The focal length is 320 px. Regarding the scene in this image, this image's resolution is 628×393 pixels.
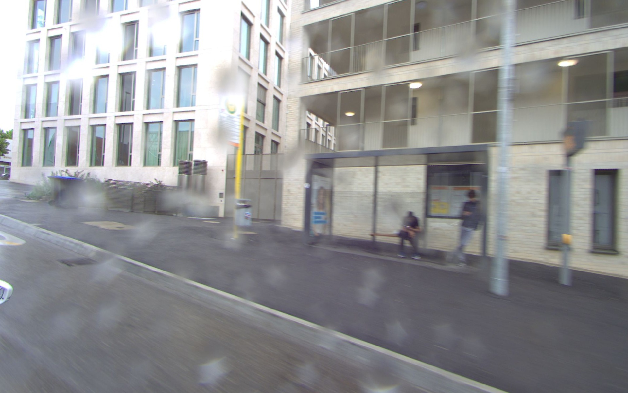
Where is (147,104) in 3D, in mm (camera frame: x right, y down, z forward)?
(-12552, -7261, 24155)

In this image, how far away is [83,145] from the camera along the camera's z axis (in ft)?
84.0

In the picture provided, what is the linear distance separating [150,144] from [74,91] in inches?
364

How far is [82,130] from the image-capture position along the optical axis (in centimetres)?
2572

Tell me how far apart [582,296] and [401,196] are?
15.0 ft

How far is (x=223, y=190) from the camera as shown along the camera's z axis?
70.0ft

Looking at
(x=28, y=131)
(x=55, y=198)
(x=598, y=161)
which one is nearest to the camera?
(x=598, y=161)

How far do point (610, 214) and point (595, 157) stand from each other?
250 centimetres

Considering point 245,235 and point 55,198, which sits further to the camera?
point 55,198

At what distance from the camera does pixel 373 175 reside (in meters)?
11.7

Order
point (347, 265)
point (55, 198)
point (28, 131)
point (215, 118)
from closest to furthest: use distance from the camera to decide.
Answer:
point (347, 265) < point (55, 198) < point (215, 118) < point (28, 131)

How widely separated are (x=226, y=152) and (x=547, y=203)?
1777 cm

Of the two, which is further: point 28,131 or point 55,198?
point 28,131

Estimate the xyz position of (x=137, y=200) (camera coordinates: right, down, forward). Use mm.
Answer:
(-8054, -222, 14586)

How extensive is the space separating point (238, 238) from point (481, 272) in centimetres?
606

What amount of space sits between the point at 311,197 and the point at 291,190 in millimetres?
4361

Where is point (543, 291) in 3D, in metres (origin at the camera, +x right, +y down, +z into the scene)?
(4.30, 1.57, 6.09)

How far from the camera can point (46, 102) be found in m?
27.6

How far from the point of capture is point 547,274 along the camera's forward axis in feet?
25.1

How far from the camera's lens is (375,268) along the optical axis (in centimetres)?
677

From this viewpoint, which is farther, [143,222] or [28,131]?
[28,131]

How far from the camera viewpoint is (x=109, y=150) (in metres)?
24.7

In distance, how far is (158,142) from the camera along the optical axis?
23.6 m
